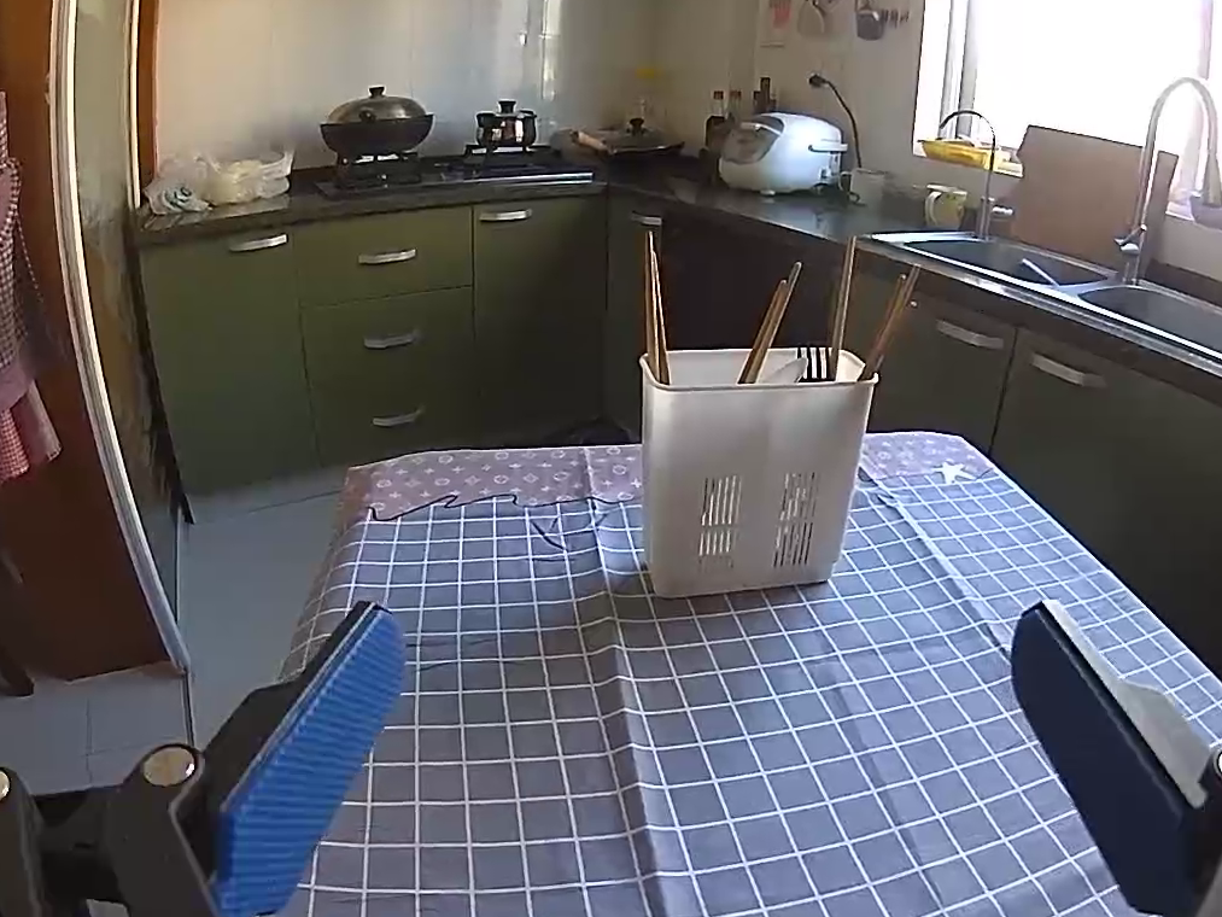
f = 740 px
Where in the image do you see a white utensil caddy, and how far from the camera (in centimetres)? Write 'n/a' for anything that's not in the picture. (755,479), 46.7 cm
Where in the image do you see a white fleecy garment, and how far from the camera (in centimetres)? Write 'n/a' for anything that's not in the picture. n/a
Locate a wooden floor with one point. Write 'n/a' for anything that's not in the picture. n/a
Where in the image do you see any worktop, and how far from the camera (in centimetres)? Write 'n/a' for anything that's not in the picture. (713,823), 32.7 cm
